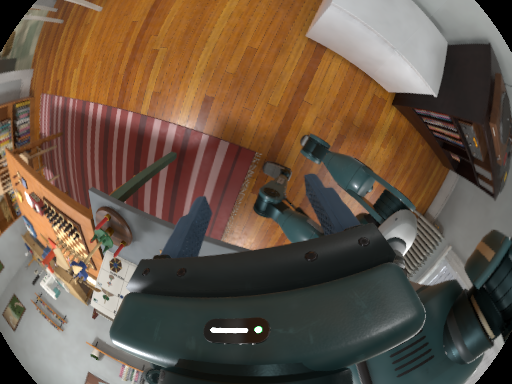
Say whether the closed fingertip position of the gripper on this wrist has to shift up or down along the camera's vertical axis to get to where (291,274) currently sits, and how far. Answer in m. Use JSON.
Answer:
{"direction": "down", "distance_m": 0.024}

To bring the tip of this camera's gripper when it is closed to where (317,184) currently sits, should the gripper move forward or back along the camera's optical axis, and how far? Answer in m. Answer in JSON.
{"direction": "back", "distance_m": 0.030}

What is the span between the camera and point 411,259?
1.24m

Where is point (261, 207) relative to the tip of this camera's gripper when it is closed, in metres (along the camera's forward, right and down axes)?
(0.548, 0.022, 0.059)

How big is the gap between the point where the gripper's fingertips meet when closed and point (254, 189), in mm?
1134

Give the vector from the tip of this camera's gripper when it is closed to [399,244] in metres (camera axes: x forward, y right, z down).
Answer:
(0.188, 0.380, 0.136)

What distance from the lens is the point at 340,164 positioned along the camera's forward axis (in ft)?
1.74

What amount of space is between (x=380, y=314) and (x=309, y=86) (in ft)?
3.93

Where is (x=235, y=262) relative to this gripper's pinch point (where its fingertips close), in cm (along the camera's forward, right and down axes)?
(-9.1, -0.7, 2.4)

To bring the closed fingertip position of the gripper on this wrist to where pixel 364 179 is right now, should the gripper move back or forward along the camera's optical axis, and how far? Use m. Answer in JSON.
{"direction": "forward", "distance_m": 0.314}

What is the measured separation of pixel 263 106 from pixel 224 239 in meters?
1.13

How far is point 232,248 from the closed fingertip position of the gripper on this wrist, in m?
0.45

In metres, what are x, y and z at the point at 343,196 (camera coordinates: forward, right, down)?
(1.317, 0.716, 0.037)

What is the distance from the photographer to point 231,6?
0.67m

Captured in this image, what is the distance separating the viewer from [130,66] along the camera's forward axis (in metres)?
0.82

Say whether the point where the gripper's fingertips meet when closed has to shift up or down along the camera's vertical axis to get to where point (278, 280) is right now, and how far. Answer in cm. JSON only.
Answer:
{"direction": "down", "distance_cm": 2.6}

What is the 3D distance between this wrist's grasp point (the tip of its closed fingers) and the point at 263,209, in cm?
55.1

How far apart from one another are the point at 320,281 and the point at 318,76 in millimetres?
1221

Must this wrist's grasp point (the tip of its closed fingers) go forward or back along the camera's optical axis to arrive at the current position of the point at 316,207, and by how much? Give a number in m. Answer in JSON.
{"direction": "back", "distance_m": 0.036}

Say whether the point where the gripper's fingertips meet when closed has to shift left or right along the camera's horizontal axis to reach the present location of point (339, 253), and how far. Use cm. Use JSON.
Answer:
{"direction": "right", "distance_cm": 2.9}
